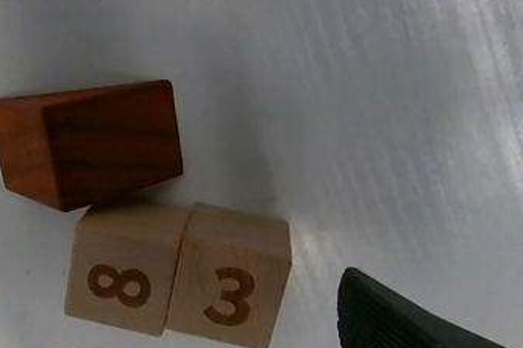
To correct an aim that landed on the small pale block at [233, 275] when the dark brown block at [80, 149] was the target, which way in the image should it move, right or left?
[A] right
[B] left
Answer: B
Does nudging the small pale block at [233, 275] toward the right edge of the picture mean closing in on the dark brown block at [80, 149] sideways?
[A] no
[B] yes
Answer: A
